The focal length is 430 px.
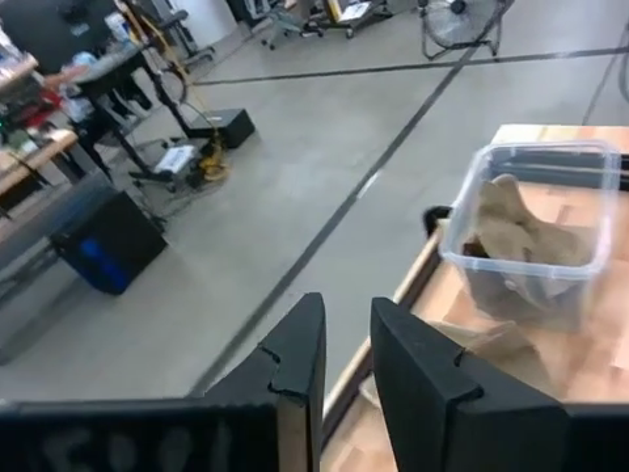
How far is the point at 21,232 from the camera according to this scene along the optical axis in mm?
2396

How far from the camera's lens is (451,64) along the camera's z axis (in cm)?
310.8

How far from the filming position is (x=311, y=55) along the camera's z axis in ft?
14.302

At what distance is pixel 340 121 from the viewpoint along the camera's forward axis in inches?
122.28

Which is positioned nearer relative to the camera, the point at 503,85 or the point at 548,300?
the point at 548,300

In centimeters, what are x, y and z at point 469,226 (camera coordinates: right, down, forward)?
(21.1, -1.3, 57.8)

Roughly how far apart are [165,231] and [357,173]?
53.73 inches

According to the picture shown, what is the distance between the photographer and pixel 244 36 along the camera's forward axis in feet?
18.400

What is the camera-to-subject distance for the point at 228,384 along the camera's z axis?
6.3 cm

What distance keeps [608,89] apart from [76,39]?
3160mm

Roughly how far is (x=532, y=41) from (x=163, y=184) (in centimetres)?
287.1

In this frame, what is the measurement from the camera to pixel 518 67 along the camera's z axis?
273.9 centimetres

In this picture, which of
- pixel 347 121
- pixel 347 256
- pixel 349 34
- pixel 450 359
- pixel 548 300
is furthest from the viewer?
pixel 349 34

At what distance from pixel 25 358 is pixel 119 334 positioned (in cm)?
67.7

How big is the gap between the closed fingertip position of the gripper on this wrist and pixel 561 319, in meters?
0.552

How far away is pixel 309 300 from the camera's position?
102 millimetres

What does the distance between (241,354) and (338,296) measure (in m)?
0.502

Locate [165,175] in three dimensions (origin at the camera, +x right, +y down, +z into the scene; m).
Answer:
(-1.123, -0.460, 3.203)

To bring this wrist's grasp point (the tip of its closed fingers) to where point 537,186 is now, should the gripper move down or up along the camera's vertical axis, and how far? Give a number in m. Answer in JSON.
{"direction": "up", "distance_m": 0.109}

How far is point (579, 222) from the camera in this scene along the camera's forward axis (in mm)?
683

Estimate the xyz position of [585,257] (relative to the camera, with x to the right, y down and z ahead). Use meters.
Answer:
(0.394, 0.032, 0.614)

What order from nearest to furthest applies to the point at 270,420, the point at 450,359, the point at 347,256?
the point at 270,420 → the point at 450,359 → the point at 347,256

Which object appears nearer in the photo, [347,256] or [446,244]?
[446,244]

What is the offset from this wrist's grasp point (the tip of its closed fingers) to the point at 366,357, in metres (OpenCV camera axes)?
(0.069, 0.164, 0.534)

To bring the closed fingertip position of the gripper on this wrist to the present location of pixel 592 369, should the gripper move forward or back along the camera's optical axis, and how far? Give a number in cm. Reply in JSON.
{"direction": "forward", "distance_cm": 41.2}
